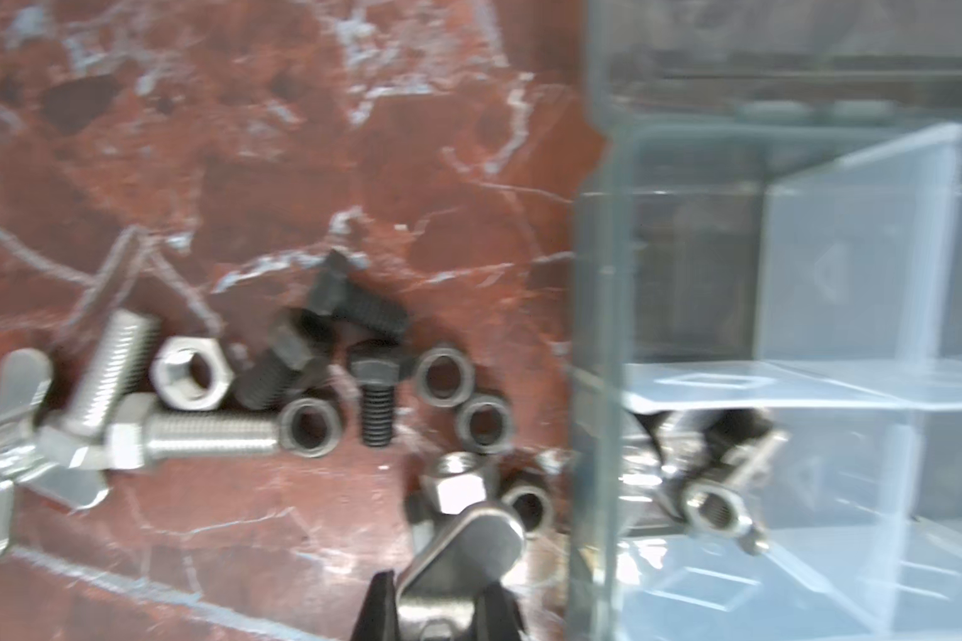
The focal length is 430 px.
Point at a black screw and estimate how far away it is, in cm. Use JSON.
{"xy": [341, 301], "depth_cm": 13.5}
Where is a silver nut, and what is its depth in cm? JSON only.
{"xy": [177, 387], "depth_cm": 14.5}
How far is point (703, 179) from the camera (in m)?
0.153
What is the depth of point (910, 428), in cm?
10.9
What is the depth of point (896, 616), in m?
0.125
